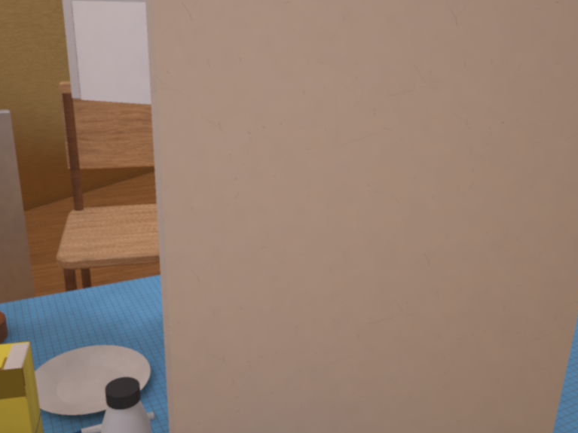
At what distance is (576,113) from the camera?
0.373 metres

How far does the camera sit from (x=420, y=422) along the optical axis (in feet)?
1.412

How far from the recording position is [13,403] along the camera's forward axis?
0.481 m

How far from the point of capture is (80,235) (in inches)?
63.65

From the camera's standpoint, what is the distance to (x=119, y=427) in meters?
0.512

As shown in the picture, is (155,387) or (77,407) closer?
(77,407)

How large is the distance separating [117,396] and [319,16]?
365mm

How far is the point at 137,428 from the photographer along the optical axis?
518mm

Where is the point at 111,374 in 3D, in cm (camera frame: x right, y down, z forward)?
(-23.1, 20.6, 75.7)

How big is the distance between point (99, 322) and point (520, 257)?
676 millimetres

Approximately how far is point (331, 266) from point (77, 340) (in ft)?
1.944

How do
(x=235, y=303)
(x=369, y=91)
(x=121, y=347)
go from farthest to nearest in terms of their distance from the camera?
(x=121, y=347) → (x=235, y=303) → (x=369, y=91)

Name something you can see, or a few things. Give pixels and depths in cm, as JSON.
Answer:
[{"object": "bottle", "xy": [125, 414], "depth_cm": 51.2}, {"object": "plate", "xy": [87, 377], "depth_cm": 75.0}]

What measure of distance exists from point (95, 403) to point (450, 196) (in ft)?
1.730

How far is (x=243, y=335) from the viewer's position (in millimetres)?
373

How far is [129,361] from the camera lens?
774mm

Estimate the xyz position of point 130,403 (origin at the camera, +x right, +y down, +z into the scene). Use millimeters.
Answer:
(-139, 164, 511)
